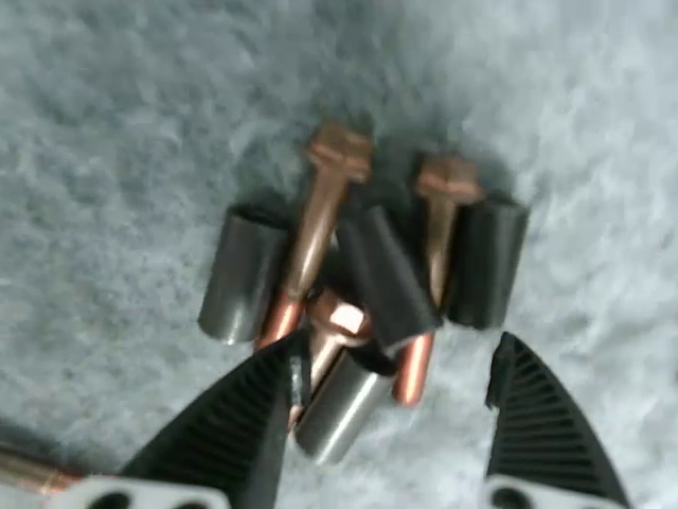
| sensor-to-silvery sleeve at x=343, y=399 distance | 14.3 centimeters |
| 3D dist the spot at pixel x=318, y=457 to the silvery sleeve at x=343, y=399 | 2.2 centimeters |
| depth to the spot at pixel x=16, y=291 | 14.5 centimeters |
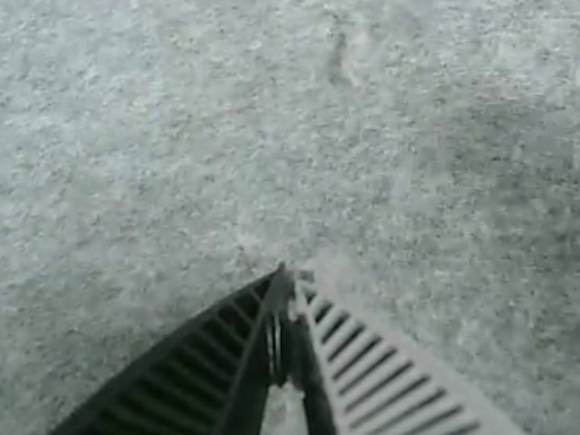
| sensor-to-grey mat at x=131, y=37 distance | 32.0 centimeters |
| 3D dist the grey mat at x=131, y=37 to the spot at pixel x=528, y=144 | 18.3 centimeters |
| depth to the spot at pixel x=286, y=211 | 24.2 centimeters |
